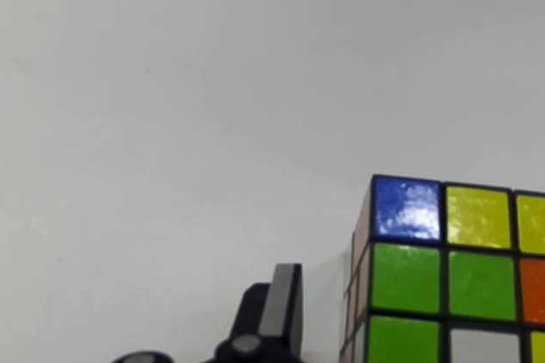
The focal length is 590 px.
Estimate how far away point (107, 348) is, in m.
0.172
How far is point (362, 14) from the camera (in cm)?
23.5
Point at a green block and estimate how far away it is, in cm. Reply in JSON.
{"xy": [480, 274], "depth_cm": 13.6}
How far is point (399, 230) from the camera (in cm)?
13.9
